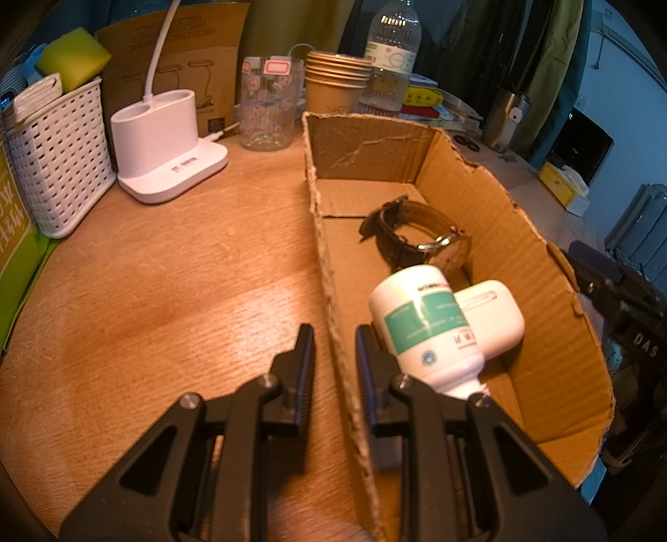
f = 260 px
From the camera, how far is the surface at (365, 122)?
7.3 inches
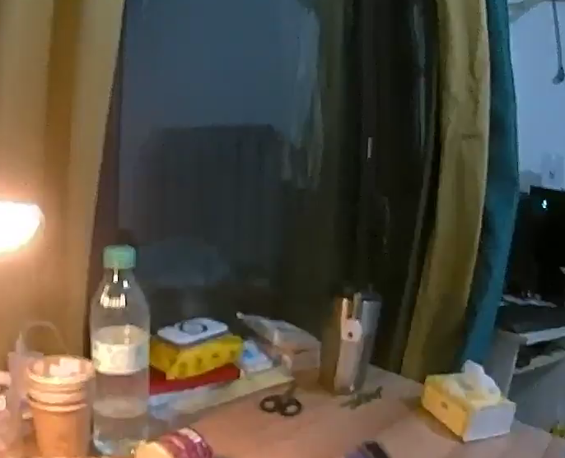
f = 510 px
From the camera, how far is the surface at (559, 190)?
72.0 inches
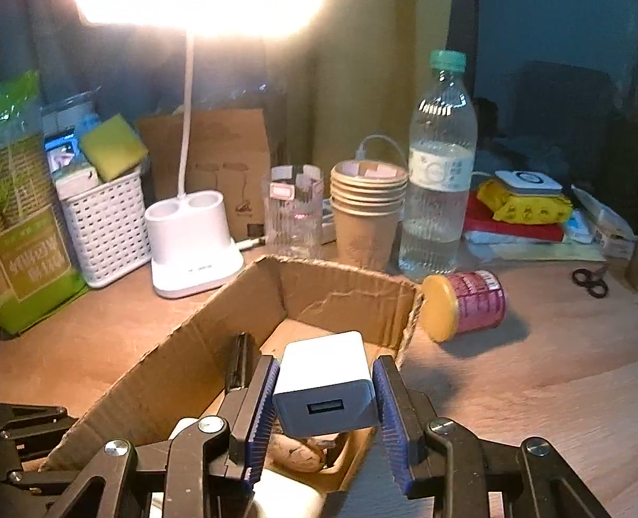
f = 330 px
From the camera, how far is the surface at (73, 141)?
14.6 inches
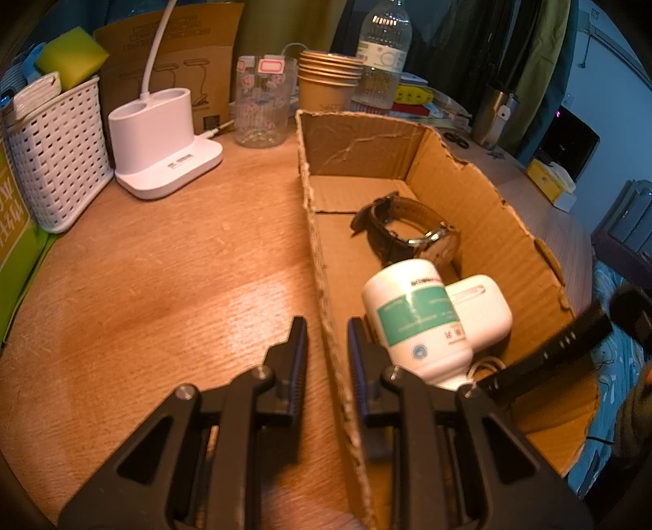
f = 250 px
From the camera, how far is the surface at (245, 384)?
2.8 inches
